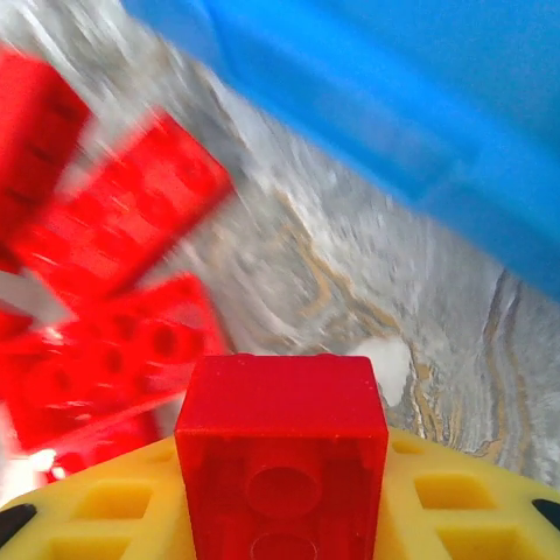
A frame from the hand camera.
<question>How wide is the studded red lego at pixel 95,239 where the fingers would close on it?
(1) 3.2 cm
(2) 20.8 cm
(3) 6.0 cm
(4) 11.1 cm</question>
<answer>1</answer>
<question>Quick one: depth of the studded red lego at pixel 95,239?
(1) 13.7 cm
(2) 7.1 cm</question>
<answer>1</answer>
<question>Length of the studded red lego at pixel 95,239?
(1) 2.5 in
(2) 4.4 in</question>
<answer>1</answer>
